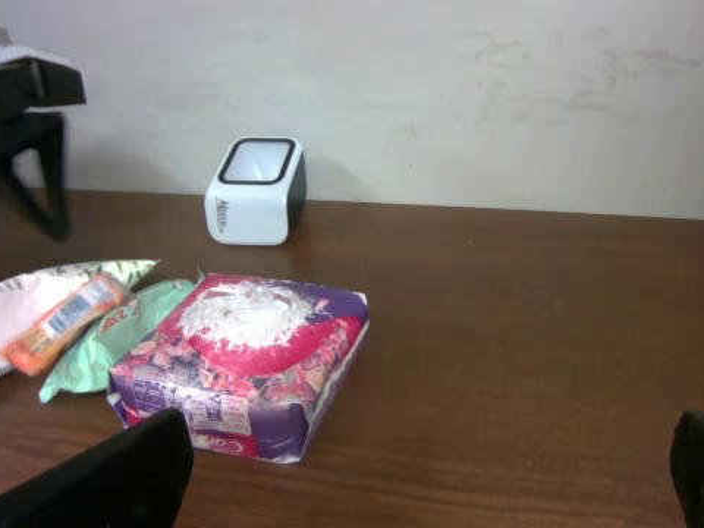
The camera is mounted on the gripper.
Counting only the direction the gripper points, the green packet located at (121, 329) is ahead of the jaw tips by 208 mm.
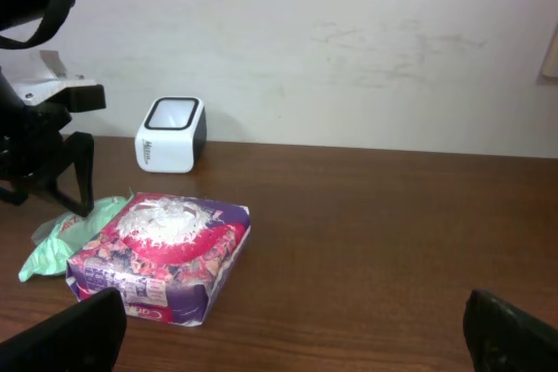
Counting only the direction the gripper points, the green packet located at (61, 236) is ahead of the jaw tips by 200 mm.
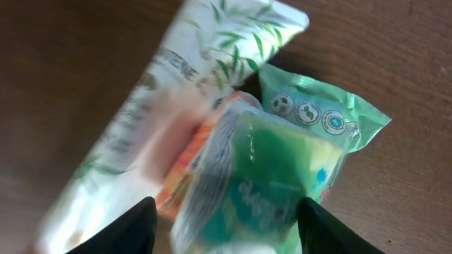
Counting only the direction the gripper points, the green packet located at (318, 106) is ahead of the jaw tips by 46 mm.
